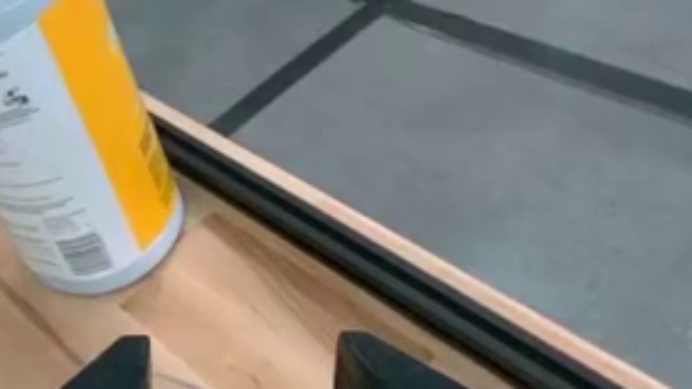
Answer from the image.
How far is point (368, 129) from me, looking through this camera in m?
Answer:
About 1.81 meters.
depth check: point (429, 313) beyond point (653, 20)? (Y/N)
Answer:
N.
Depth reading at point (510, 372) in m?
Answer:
About 0.40 meters.
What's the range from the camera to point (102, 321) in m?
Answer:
About 0.46 meters.
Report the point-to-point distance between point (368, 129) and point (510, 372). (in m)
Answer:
About 1.44 meters.
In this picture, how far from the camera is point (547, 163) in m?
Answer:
About 1.68 meters.
